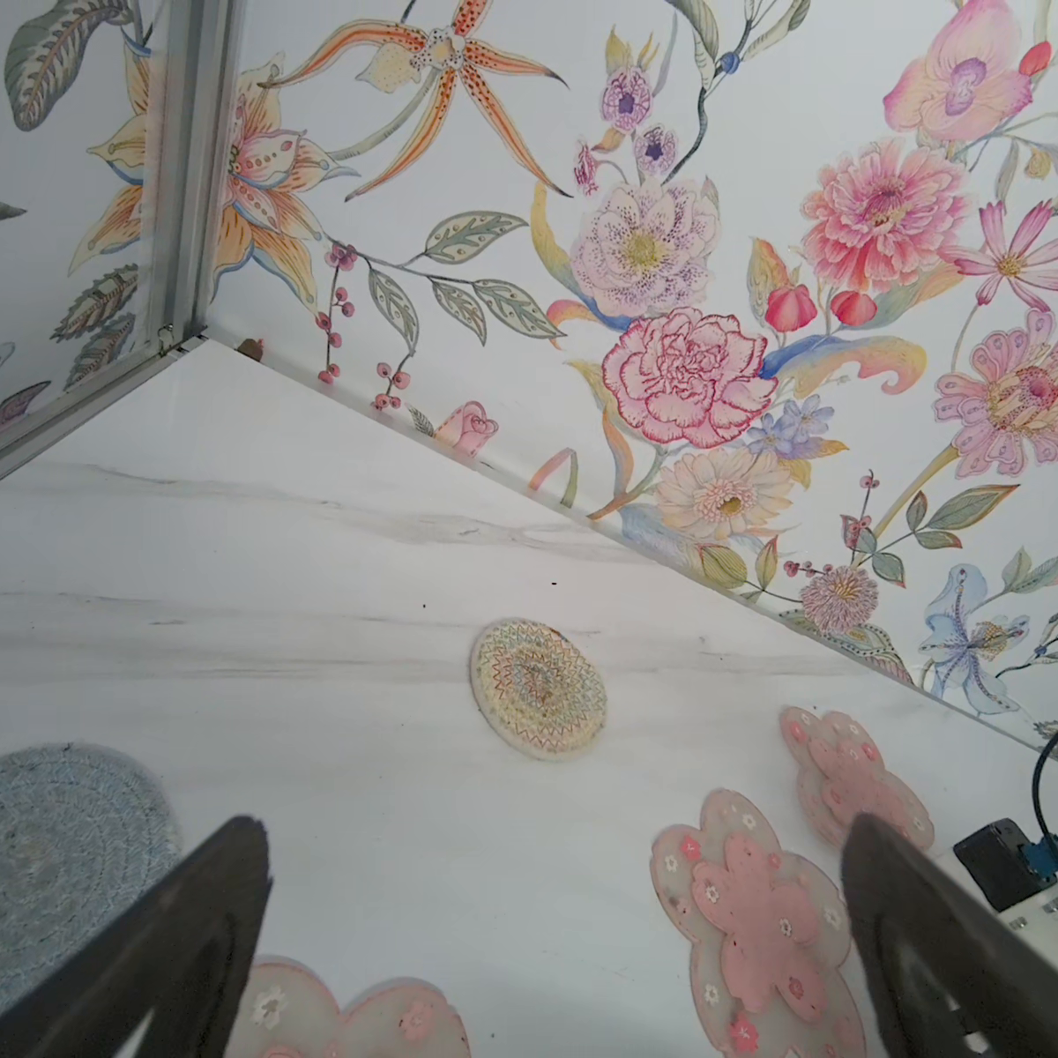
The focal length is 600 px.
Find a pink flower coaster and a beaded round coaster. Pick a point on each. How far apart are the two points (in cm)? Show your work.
Pink flower coaster: at (749, 897), depth ≈ 38.9 cm
Beaded round coaster: at (538, 689), depth ≈ 42.2 cm
Gap in the image plane ≈ 18.3 cm
Depth gap = 42.2 − 38.9 = 3.3 cm
Straight-line distance = √(gap in the image plane² + depth gap²) = √(18.3² + 3.3²) = 18.6 cm
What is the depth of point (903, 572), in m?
0.660
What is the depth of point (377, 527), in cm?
46.1
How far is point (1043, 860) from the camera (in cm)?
29.3
